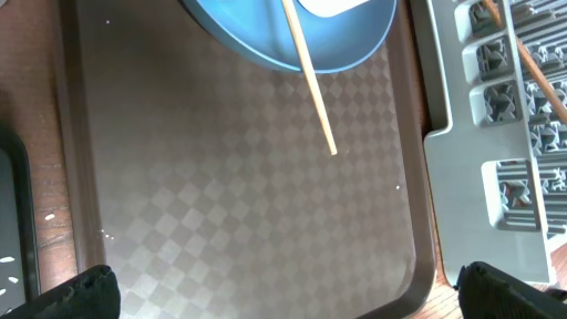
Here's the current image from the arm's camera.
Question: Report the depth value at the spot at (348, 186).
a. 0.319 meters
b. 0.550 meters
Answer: a.

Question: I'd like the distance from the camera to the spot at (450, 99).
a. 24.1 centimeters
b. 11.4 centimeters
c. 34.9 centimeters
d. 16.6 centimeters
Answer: c.

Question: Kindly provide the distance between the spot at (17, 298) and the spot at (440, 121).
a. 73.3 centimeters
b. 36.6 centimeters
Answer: b.

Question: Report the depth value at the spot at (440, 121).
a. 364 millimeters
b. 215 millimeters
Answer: a.

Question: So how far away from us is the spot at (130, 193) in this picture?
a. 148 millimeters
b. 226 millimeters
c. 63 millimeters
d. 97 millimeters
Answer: b.

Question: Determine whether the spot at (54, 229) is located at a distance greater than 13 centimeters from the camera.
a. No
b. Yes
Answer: b.

